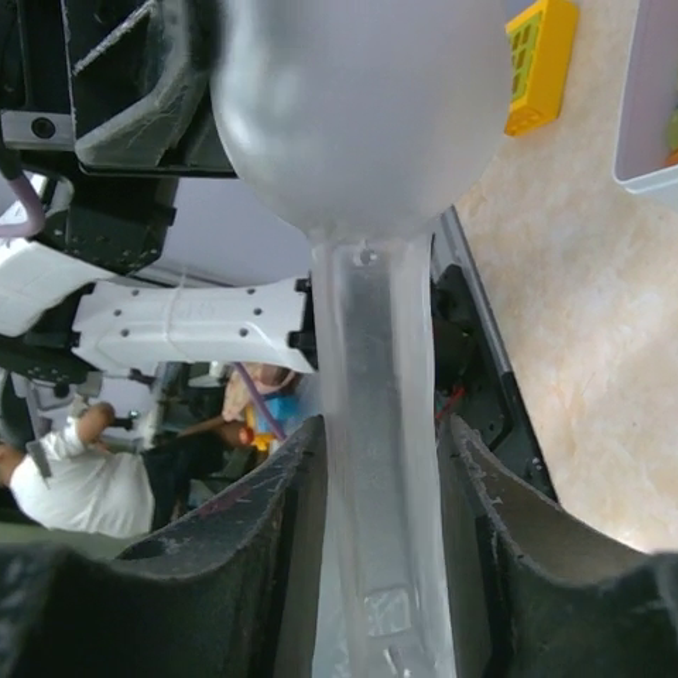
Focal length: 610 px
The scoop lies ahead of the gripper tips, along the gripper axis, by 1 inch.
